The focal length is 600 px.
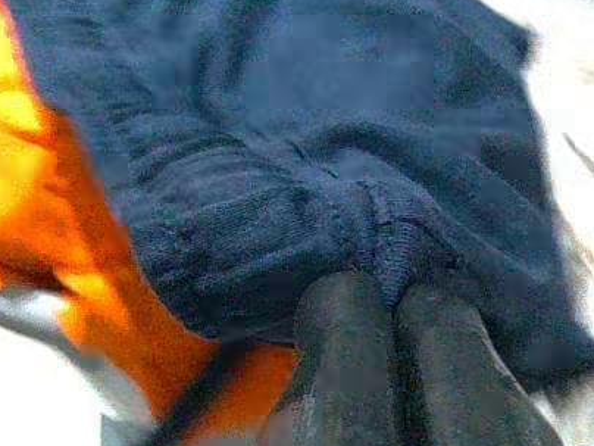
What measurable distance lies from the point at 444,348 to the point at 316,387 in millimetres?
17

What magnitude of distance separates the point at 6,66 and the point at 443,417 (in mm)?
258

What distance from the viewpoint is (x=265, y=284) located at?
0.344 feet

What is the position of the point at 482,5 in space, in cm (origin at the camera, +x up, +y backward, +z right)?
(11.7, -32.2, 10.1)

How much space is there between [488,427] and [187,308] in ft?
0.225

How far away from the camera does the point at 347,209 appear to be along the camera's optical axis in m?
0.103

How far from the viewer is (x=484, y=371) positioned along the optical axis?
0.213 feet

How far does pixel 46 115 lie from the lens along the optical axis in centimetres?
23.7

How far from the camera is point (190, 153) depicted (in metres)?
0.170

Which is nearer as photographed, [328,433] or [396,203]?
[328,433]

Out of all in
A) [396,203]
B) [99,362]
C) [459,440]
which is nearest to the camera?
[459,440]

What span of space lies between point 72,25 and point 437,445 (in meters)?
0.233

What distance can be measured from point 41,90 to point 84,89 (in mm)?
23

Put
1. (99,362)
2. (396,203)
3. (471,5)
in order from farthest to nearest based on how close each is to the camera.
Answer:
(471,5)
(99,362)
(396,203)

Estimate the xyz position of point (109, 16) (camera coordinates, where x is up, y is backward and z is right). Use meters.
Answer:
(0.082, -0.250, -0.074)

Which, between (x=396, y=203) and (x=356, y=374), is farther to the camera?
(x=396, y=203)

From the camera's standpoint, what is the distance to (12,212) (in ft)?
0.699

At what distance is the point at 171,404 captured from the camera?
0.202 metres

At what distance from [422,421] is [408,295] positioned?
2.8cm

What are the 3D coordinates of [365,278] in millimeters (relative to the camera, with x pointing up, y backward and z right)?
(-8, -86, 10)

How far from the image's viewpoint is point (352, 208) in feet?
0.338

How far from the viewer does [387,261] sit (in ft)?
0.307

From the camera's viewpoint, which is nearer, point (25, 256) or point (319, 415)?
point (319, 415)
